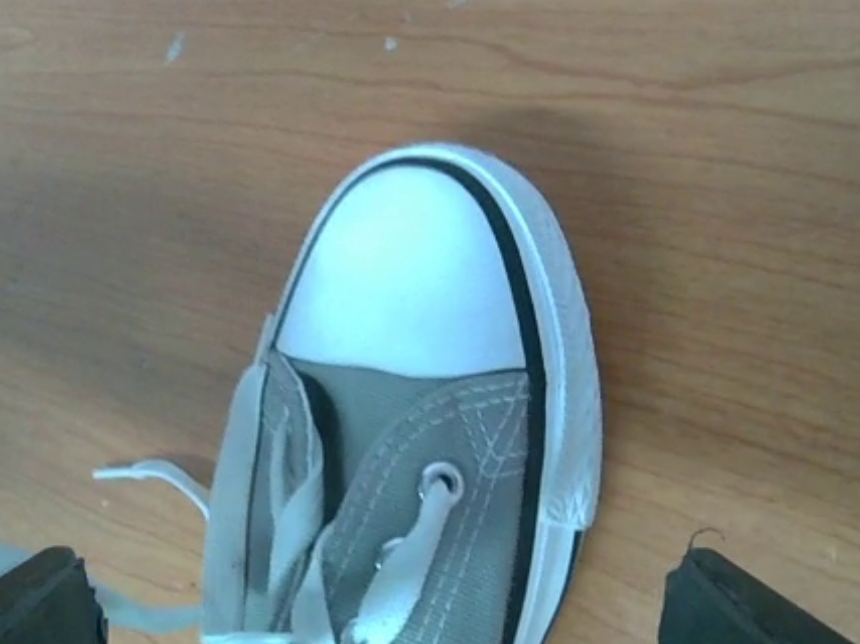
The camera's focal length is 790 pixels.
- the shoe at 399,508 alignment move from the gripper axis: right 0.4 cm / down 3.0 cm
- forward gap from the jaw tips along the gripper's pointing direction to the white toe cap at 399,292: 8.7 cm
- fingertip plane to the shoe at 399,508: 5.1 cm
